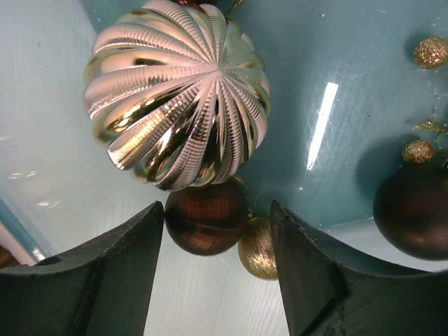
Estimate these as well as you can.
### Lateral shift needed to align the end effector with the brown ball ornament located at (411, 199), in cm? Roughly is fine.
Right by 9 centimeters.

